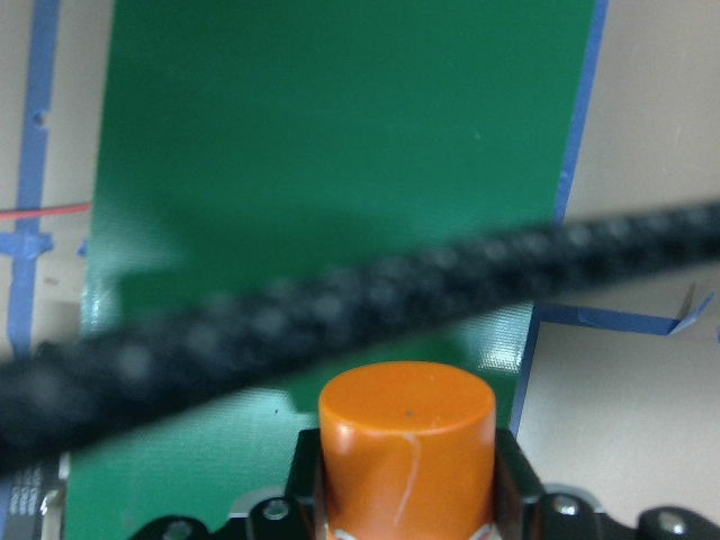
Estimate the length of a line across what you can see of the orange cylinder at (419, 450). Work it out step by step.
Physical size: about 4.2 cm
Edge pixels: (323, 450), (493, 450)
Apparent size = 493 - 323 = 170 px
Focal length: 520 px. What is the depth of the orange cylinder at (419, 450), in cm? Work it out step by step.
Depth = focal length * physical size / apparent size = 520 * 4.2 / 170 = 12.8 cm
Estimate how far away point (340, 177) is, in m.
0.169
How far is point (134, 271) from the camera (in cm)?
16.4
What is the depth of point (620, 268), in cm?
21.6
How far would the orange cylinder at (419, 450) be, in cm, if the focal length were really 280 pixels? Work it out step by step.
Depth = focal length * physical size / apparent size = 280 * 4.2 / 170 = 6.9 cm
